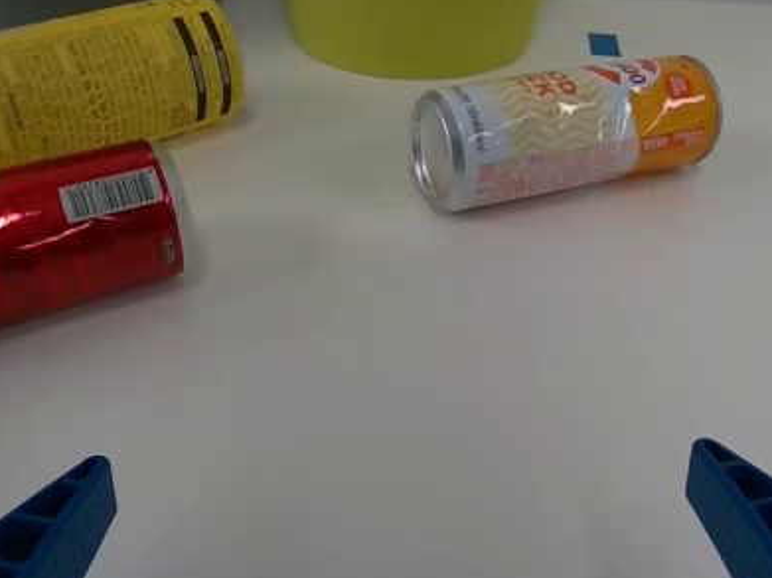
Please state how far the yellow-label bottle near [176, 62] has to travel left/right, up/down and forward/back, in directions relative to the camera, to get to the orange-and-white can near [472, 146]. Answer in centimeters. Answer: 13.1 to the right, 4.4 down, 4.3 back
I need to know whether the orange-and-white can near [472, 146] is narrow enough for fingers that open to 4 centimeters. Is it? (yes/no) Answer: No
